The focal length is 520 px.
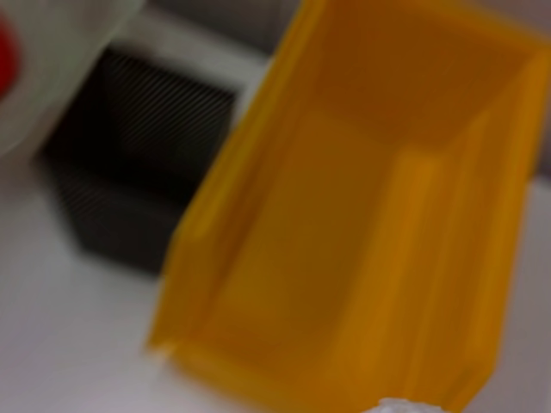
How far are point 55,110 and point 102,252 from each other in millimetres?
118

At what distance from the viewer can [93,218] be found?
27.2cm

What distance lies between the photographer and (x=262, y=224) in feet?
1.11

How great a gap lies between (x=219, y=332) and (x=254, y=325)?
0.067 feet

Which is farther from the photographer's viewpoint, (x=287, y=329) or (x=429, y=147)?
(x=429, y=147)

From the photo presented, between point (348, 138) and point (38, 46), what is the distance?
234mm

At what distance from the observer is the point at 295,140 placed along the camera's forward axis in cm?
36.7

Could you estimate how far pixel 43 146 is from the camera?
0.23 meters

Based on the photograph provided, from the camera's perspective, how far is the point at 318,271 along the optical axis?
33.0 cm

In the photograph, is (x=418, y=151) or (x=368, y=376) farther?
(x=418, y=151)

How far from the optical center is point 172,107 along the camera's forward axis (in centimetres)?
29.4

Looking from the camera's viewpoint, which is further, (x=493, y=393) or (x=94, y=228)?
(x=493, y=393)

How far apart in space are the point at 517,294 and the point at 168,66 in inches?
10.61

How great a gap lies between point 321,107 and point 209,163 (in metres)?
0.10

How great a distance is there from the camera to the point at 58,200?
0.867 feet

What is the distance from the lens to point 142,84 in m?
0.28

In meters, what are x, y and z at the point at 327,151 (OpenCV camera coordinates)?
(0.033, -0.040, 0.370)

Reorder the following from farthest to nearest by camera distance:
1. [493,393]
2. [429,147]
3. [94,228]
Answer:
[429,147] → [493,393] → [94,228]

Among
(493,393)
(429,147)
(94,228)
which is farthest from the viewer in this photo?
(429,147)

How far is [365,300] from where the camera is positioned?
32.7cm

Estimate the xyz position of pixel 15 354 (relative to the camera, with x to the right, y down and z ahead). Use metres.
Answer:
(-0.148, 0.082, 0.294)

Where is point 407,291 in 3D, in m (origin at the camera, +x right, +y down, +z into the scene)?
(0.079, 0.052, 0.325)
